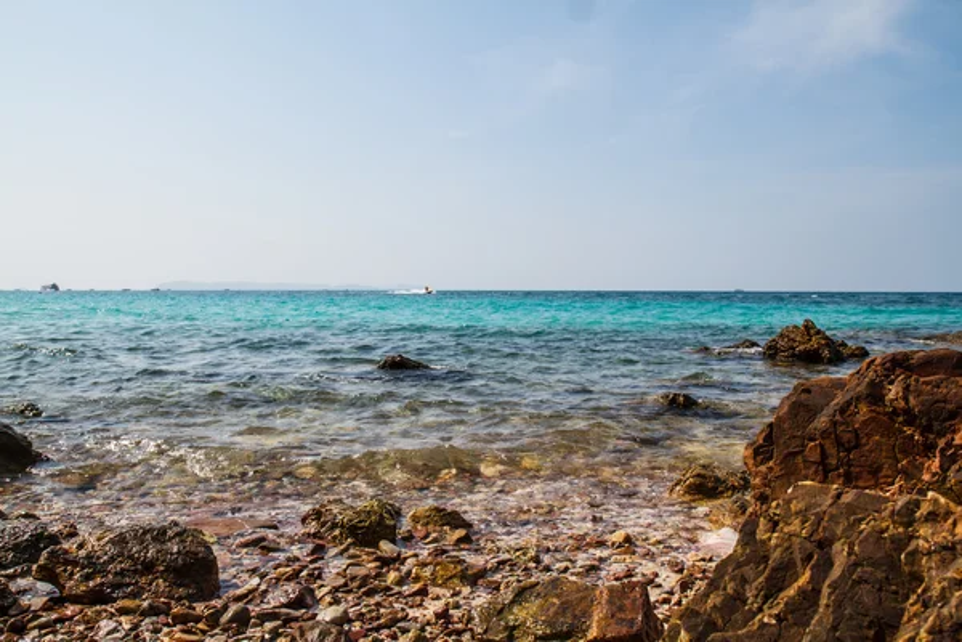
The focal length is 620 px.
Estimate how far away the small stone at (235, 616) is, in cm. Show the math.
Edges: (220, 618), (251, 618)
Physical span ≈ 20.9 cm
Span in the image = 251 − 220 = 31 px
Distance = focal length × physical span ÷ span in the image = 620 × 20.9 ÷ 31 = 418.0 cm
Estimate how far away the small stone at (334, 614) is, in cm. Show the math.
Edges: (316, 616), (349, 616)
Physical span ≈ 22.6 cm
Span in the image = 349 − 316 = 33 px
Distance = focal length × physical span ÷ span in the image = 620 × 22.6 ÷ 33 = 424.6 cm
